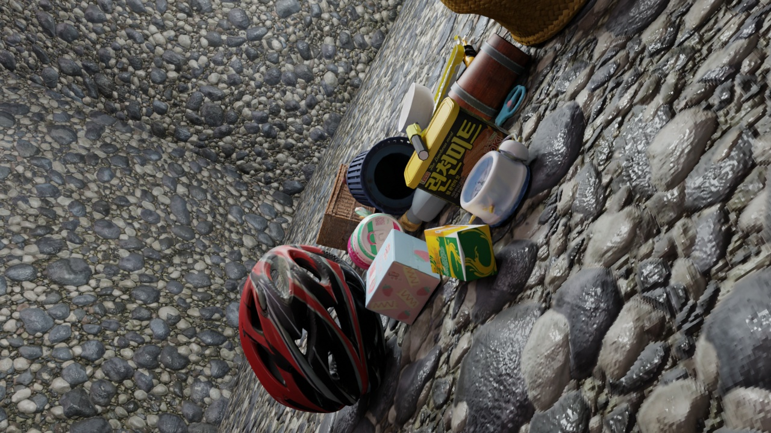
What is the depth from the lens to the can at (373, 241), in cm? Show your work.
Opposite edges: (392, 217), (352, 261)
Physical size parallel to the image plane ≈ 10.8 cm
Apparent size = √((392 − 352)² + (261 − 217)²) = 59 px
Focal length ≈ 550 px
Depth = focal length × physical size ÷ apparent size = 550 × 10.8 ÷ 59 = 100.7 cm
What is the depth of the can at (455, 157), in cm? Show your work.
Opposite edges: (456, 102), (406, 185)
Physical size parallel to the image plane ≈ 13.8 cm
Apparent size = √((456 − 406)² + (185 − 102)²) = 97 px
Depth = focal length × physical size ÷ apparent size = 550 × 13.8 ÷ 97 = 78.2 cm
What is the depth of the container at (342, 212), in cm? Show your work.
Opposite edges: (346, 164), (320, 245)
Physical size parallel to the image plane ≈ 20.6 cm
Apparent size = √((346 − 320)² + (245 − 164)²) = 85 px
Depth = focal length × physical size ÷ apparent size = 550 × 20.6 ÷ 85 = 133.3 cm
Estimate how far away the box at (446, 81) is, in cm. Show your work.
Opposite edges: (463, 38), (432, 120)
Physical size parallel to the image plane ≈ 18.2 cm
Apparent size = √((463 − 432)² + (120 − 38)²) = 88 px
Depth = focal length × physical size ÷ apparent size = 550 × 18.2 ÷ 88 = 113.8 cm
